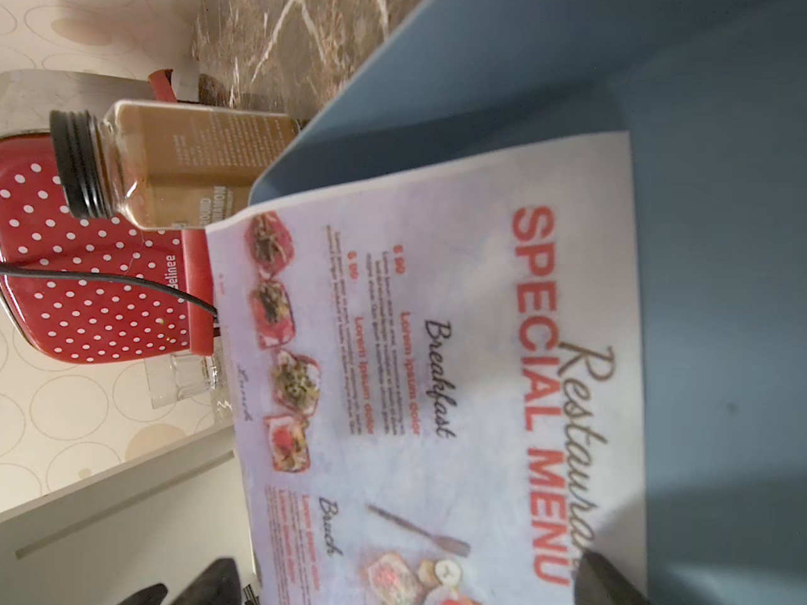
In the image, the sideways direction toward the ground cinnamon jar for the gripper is left.
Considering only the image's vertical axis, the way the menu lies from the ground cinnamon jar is down.
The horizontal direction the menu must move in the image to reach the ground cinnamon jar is left.
